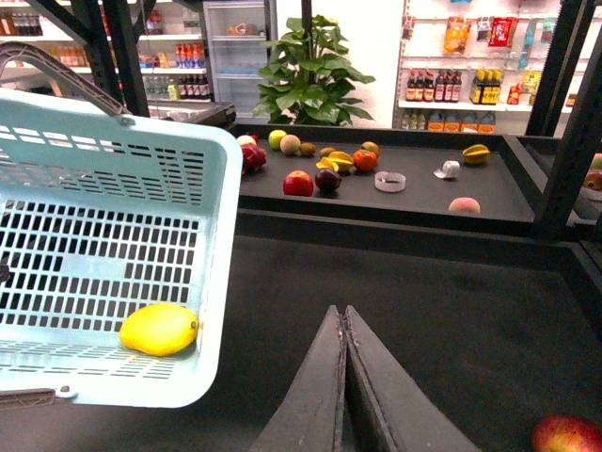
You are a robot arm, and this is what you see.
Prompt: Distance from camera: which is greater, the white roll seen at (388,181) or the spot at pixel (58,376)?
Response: The white roll seen at (388,181)

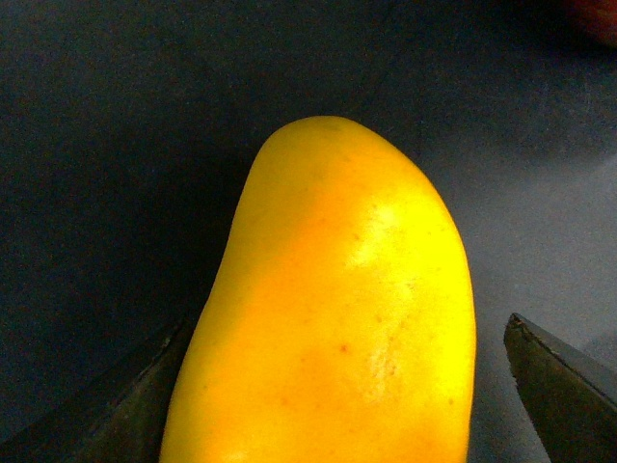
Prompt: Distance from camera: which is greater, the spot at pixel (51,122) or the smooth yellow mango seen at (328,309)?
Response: The spot at pixel (51,122)

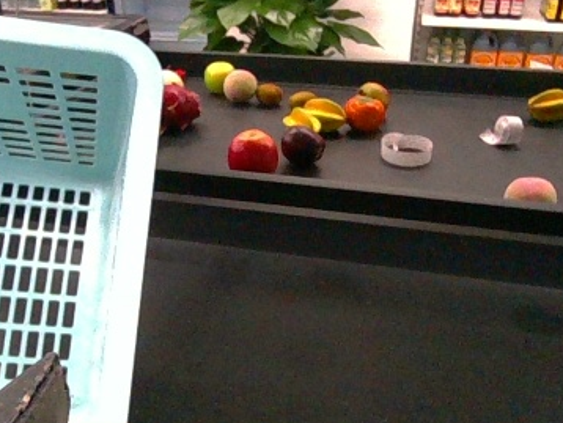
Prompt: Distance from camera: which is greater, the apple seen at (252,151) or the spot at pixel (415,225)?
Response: The apple seen at (252,151)

